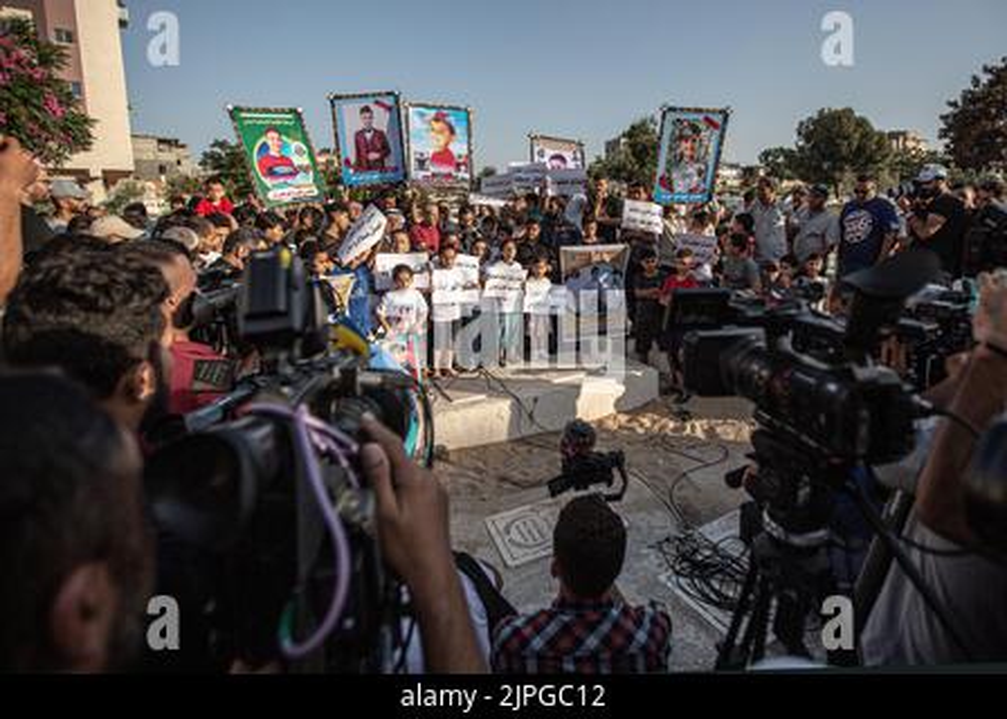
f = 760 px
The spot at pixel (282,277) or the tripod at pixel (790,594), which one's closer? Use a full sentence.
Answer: Of the two, the tripod at pixel (790,594) and the spot at pixel (282,277), the one nearest the camera is the spot at pixel (282,277).
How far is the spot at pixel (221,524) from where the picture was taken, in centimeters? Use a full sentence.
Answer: The spot at pixel (221,524) has a depth from the camera of 112.3 cm.
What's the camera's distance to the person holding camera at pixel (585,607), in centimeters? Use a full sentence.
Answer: The person holding camera at pixel (585,607) sits 217.0 cm from the camera.
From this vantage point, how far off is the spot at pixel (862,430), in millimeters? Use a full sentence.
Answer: The spot at pixel (862,430) appears at a camera distance of 1669 mm.
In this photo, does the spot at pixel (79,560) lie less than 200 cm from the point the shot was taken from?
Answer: Yes
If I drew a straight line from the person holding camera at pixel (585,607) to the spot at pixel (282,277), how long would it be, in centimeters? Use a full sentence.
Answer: As the crow flies, the person holding camera at pixel (585,607) to the spot at pixel (282,277) is 129.4 cm.
